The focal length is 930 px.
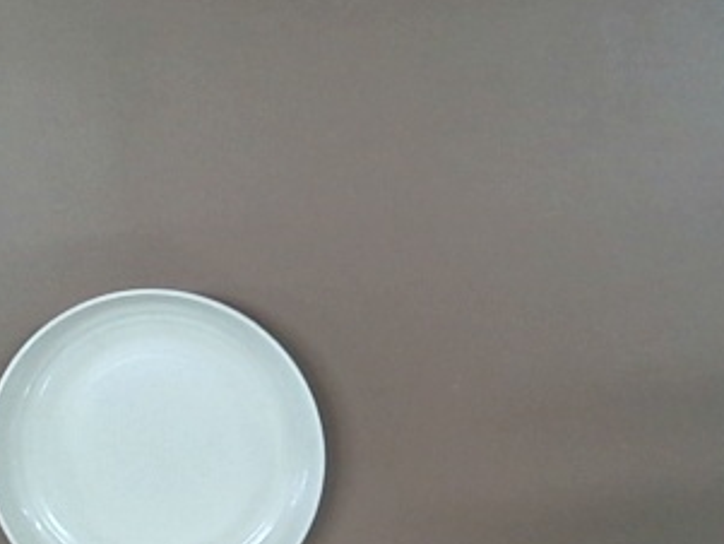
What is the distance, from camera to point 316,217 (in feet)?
1.799

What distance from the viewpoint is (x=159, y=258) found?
544 mm

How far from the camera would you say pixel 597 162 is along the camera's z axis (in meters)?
0.557

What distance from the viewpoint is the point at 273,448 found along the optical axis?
1.795 ft

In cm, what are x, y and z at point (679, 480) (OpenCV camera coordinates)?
(19.1, 12.7, 56.9)

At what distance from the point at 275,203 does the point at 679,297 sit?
0.798ft

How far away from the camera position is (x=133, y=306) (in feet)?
1.737

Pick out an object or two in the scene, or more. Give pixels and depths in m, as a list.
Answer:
- beige plate (155, 458): 0.545 m

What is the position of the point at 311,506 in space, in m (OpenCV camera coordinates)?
(-0.030, 0.138, 0.538)

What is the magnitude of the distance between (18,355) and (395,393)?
22.1 cm

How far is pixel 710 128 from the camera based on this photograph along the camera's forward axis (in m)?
0.560

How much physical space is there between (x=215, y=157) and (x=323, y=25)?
9.6 centimetres

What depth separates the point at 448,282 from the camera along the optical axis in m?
0.555

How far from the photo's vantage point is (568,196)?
1.827ft

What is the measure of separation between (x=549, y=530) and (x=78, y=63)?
393 millimetres
